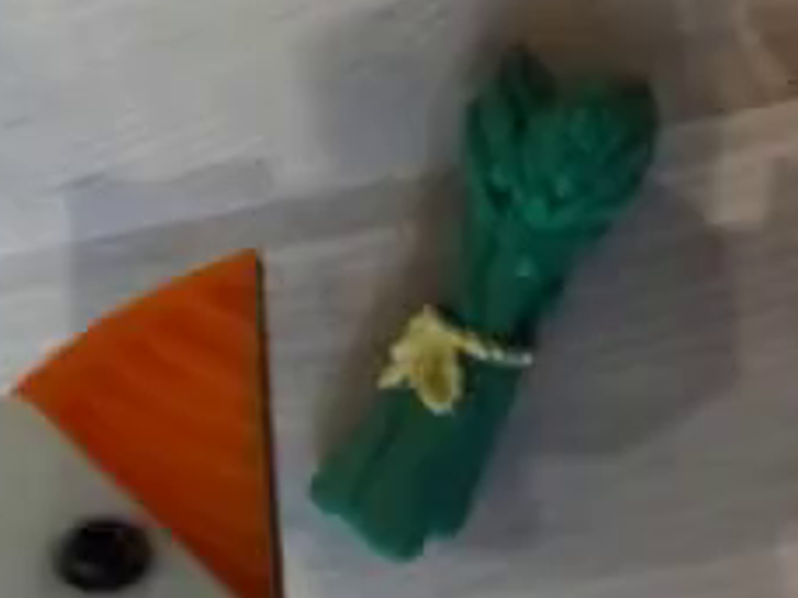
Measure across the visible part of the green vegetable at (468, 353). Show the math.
Actual size: about 9.4 cm
Endpoints: (385, 555), (581, 84)
Size in pixels = sqrt((581 - 385)^2 + (555 - 84)^2) = 510 px
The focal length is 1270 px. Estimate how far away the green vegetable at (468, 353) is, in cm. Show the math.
Depth = focal length * actual size / size in pixels = 1270 * 9.4 / 510 = 23.4 cm
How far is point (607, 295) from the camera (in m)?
0.251
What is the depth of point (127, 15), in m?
0.242
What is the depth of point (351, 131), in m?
0.246
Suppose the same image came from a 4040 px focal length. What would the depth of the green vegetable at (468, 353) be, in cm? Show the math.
Depth = focal length * actual size / size in pixels = 4040 * 9.4 / 510 = 74.5 cm
